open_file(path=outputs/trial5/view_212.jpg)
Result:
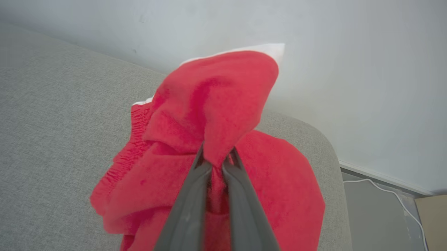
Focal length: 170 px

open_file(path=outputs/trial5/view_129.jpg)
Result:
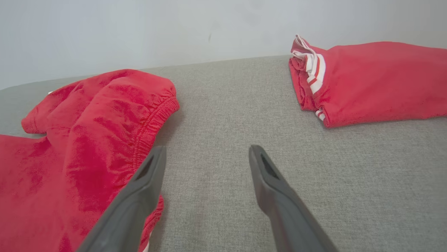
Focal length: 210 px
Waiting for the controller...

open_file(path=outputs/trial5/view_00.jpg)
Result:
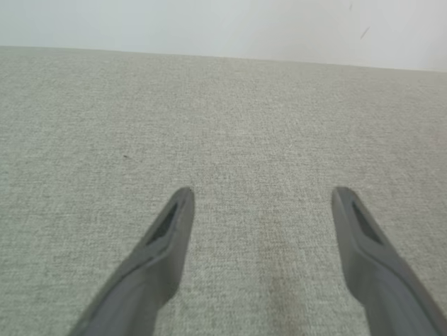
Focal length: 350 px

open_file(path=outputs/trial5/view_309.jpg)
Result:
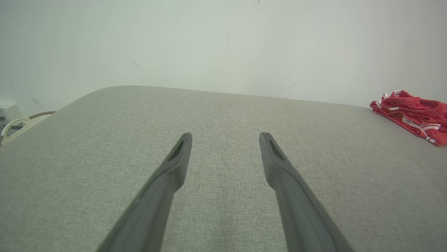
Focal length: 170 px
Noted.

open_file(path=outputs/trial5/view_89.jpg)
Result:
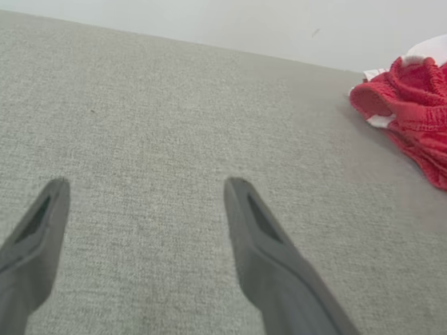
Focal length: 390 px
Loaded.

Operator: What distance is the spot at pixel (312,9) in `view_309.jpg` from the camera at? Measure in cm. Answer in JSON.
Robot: {"estimate_cm": 50.3}
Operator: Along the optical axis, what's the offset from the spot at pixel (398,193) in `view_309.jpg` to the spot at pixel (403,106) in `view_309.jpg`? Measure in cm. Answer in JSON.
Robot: {"estimate_cm": 16.4}
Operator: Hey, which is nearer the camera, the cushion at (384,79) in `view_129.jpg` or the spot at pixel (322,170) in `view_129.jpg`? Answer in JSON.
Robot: {"estimate": "spot at pixel (322,170) in `view_129.jpg`"}
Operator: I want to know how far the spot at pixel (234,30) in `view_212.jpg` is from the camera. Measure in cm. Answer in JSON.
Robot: {"estimate_cm": 35.1}
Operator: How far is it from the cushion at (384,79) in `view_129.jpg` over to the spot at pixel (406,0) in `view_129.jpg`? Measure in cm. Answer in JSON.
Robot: {"estimate_cm": 34.4}
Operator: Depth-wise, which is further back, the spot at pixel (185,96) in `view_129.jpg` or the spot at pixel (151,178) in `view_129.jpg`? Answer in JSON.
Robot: {"estimate": "spot at pixel (185,96) in `view_129.jpg`"}
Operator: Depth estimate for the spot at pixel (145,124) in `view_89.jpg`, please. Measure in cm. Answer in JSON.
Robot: {"estimate_cm": 24.0}
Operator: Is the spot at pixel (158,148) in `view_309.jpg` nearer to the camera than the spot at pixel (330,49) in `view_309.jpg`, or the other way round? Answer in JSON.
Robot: {"estimate": "spot at pixel (158,148) in `view_309.jpg`"}
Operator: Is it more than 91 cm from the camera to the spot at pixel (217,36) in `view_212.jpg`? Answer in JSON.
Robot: {"estimate": false}
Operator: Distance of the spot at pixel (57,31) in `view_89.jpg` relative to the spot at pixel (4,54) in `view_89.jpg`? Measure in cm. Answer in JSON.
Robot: {"estimate_cm": 7.2}
